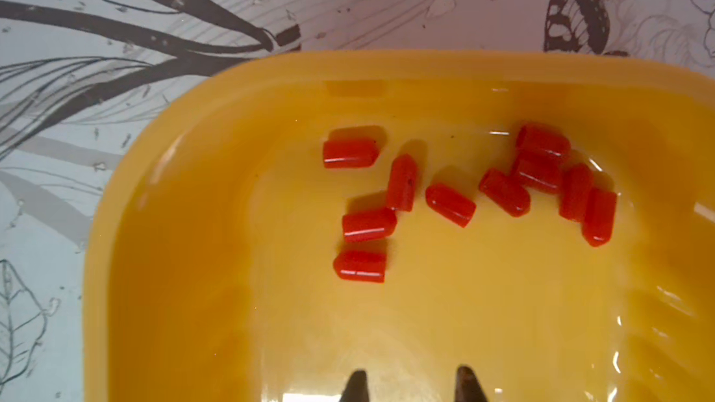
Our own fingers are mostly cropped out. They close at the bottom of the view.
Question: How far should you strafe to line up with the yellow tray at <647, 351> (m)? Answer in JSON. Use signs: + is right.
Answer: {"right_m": 0.083}

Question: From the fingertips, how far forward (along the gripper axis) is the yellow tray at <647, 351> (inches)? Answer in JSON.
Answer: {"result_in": 1.8}

